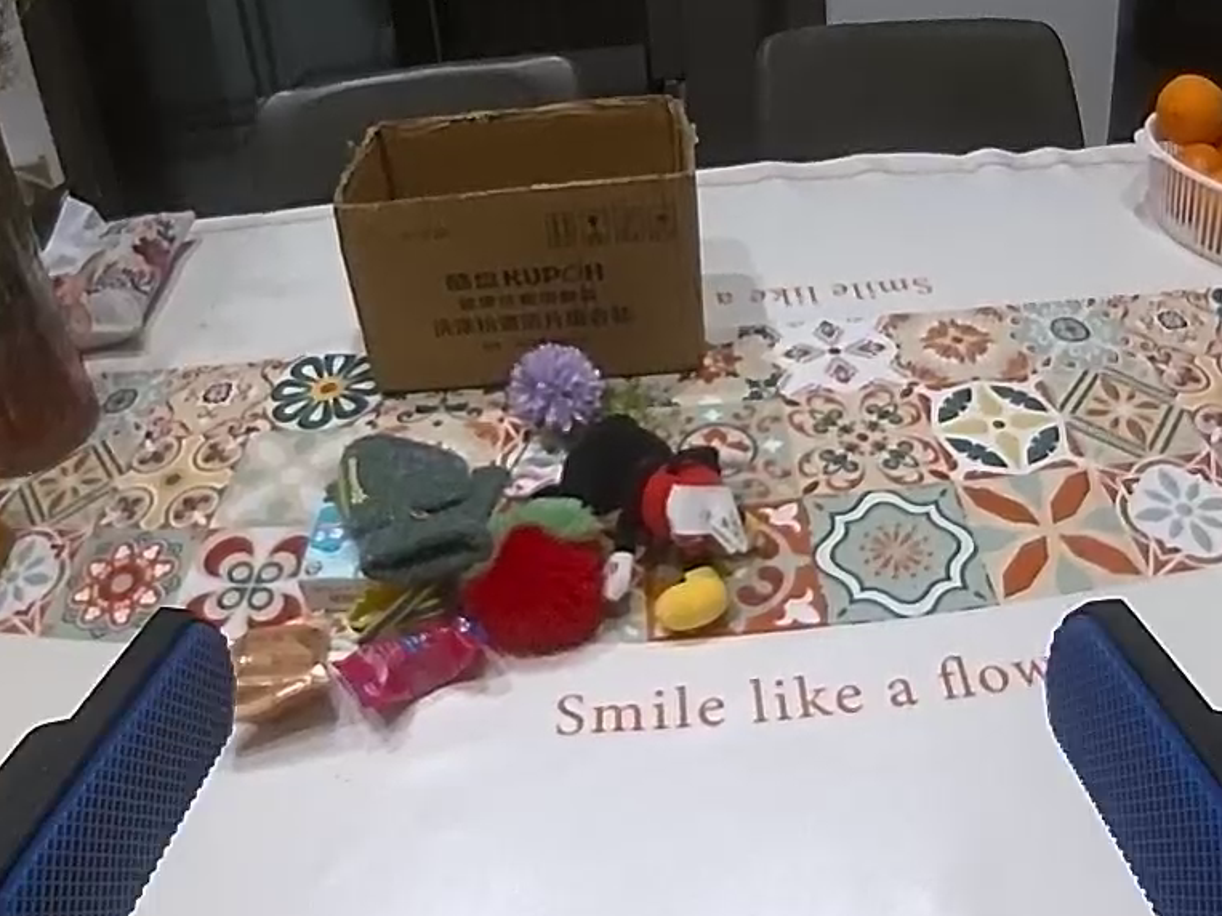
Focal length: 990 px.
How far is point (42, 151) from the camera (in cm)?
179.5
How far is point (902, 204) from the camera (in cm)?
88.6
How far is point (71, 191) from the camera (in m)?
1.850
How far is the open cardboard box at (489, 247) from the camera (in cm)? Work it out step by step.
Physical span ~ 23.2 cm
Endpoints: (342, 259), (698, 231)
Apparent span = sqrt((698 - 342)**2 + (259 - 231)**2) = 357 px
Depth = focal length * physical span / apparent span = 990 * 23.2 / 357 = 64.3 cm
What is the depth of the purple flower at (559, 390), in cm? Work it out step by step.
Physical span ~ 6.1 cm
Endpoints: (508, 376), (602, 403)
Apparent span = sqrt((602 - 508)**2 + (403 - 376)**2) = 98 px
Depth = focal length * physical span / apparent span = 990 * 6.1 / 98 = 61.6 cm
